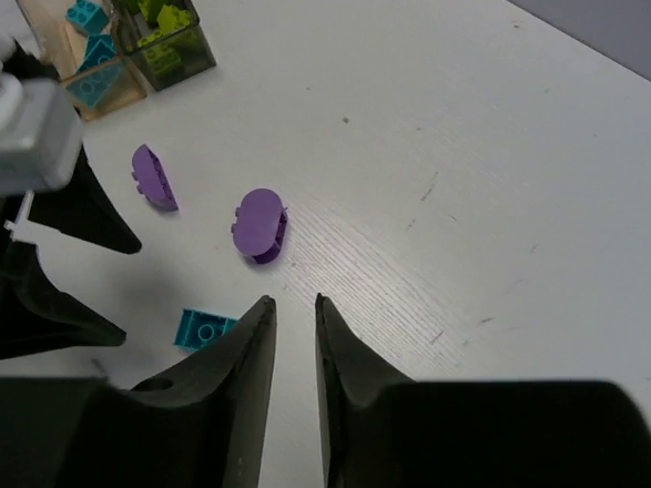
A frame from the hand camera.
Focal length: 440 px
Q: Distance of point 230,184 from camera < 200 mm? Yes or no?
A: no
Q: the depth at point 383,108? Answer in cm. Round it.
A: 45
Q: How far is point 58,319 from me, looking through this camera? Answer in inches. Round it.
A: 9
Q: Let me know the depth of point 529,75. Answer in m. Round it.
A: 0.44
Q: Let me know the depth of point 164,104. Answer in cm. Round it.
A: 47
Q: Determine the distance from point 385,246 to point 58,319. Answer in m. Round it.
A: 0.27
